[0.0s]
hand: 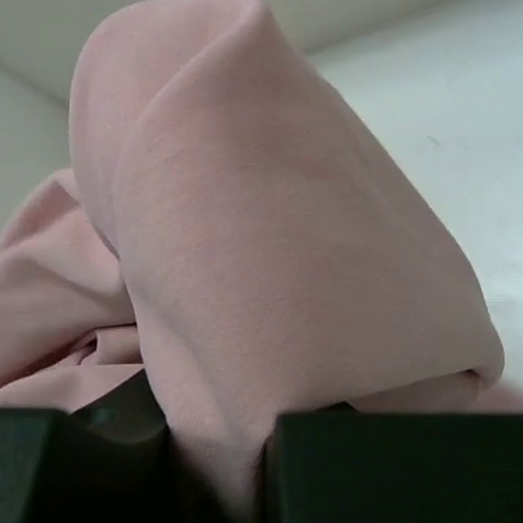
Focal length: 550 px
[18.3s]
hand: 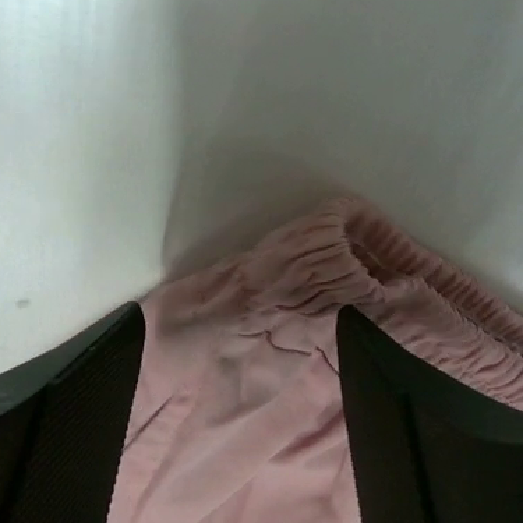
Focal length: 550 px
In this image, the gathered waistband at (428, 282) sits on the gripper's right.
